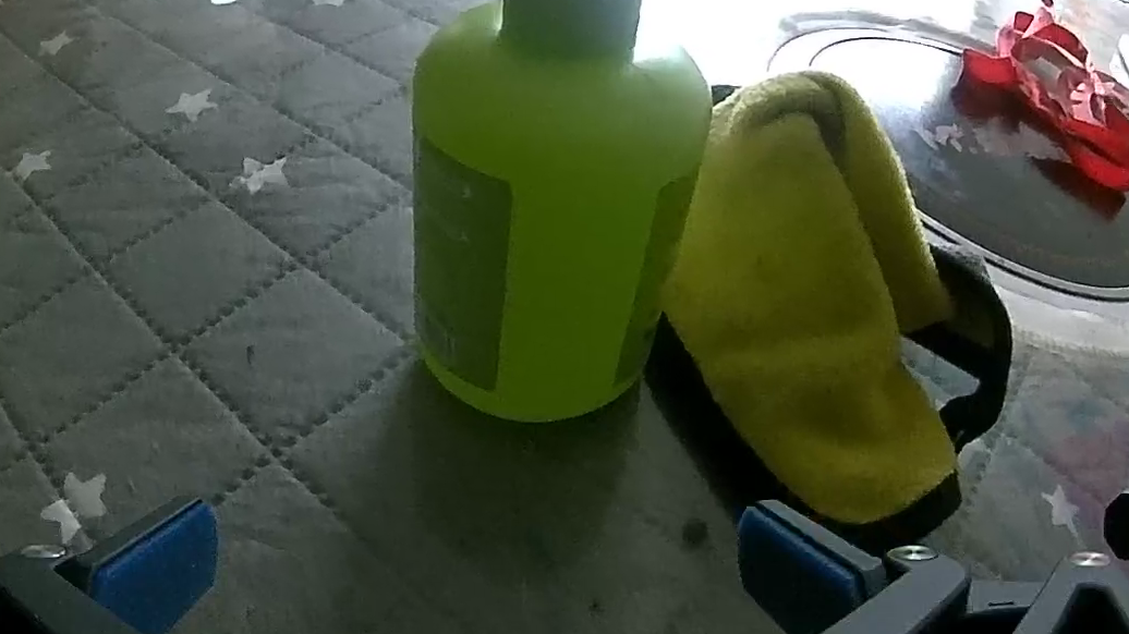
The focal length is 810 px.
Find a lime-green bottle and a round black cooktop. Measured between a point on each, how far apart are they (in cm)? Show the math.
Lime-green bottle: at (558, 138), depth ≈ 15.4 cm
Round black cooktop: at (981, 168), depth ≈ 33.8 cm
Difference in the image plane ≈ 23.3 cm
Depth difference = 33.8 - 15.4 = 18.4 cm
Distance = √(difference in the image plane² + depth difference²) = √(23.3² + 18.4²) = 29.7 cm
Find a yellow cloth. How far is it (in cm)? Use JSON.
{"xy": [805, 266], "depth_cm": 20.6}
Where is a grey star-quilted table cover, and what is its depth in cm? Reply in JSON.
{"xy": [104, 276], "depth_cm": 25.2}
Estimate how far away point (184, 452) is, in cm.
20.4
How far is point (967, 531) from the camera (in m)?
0.19
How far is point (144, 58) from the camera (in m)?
0.36
